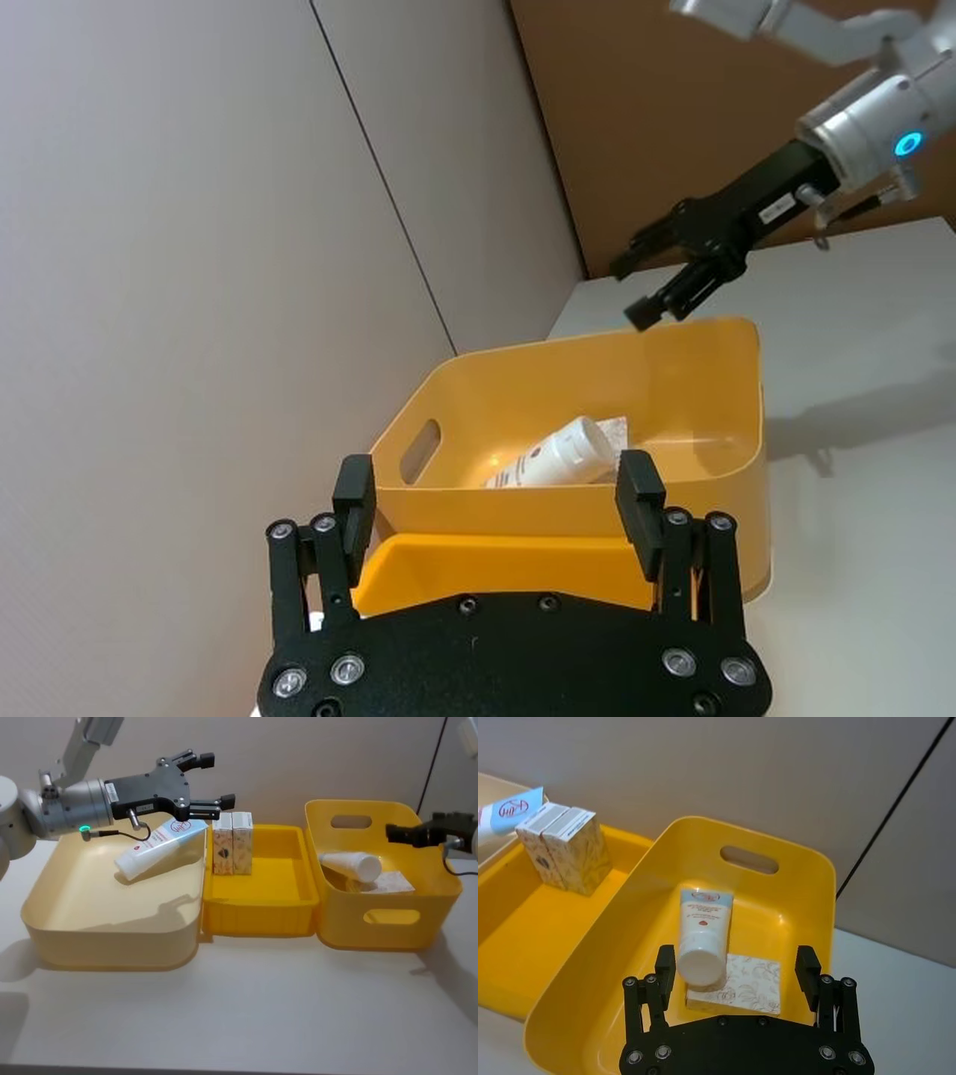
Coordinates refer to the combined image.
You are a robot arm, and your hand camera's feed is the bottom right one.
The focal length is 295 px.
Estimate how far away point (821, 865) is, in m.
0.35
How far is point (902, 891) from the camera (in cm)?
35.1
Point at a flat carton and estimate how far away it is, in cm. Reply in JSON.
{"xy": [739, 984], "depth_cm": 31.9}
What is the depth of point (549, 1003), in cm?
21.8
